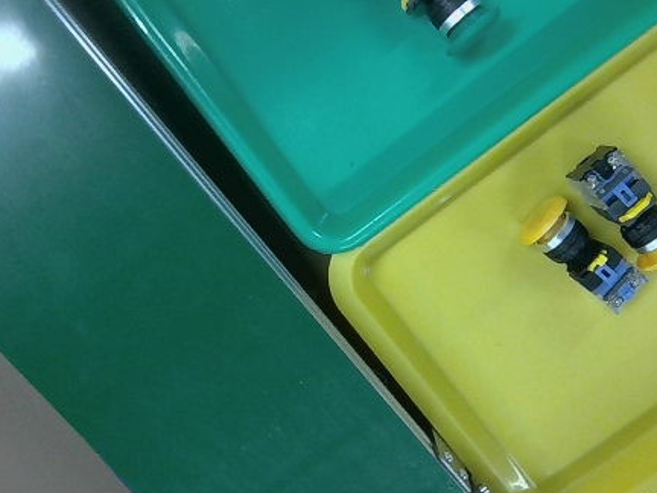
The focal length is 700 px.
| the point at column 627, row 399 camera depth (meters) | 0.465 |
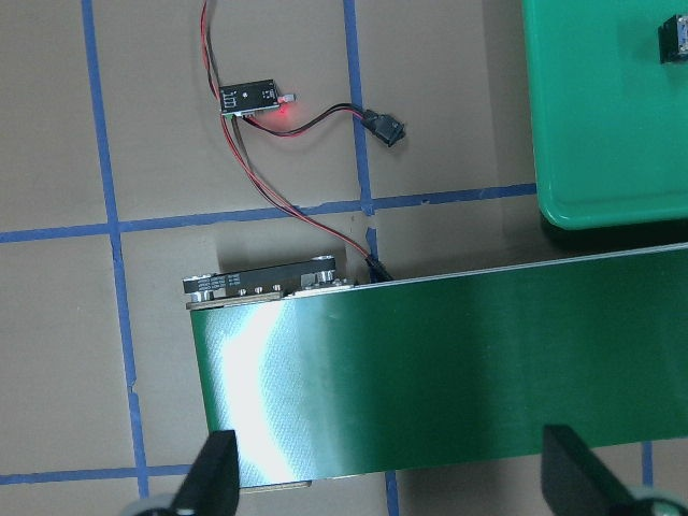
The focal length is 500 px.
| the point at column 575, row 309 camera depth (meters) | 0.387 |
